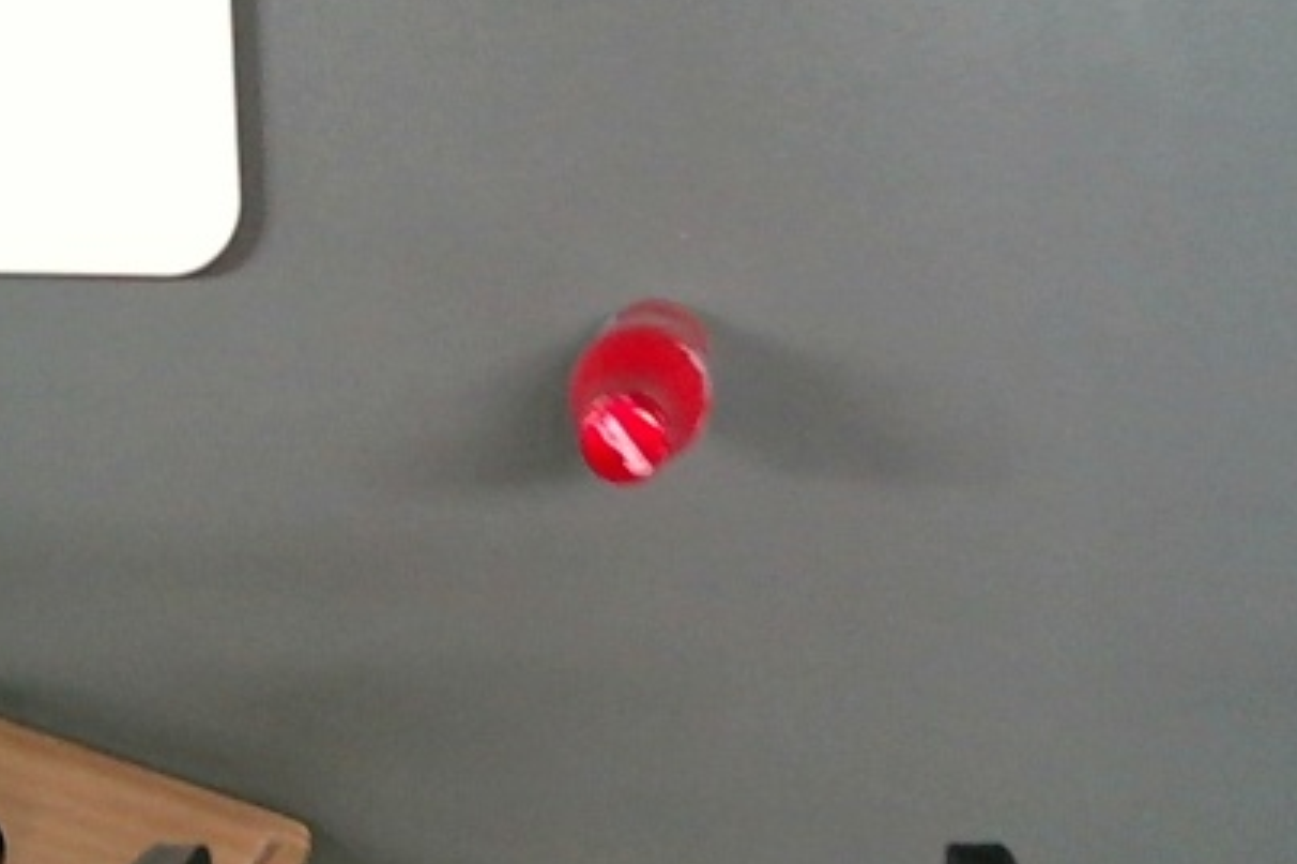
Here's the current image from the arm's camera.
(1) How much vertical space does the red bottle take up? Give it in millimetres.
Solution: I'd say 167 mm.
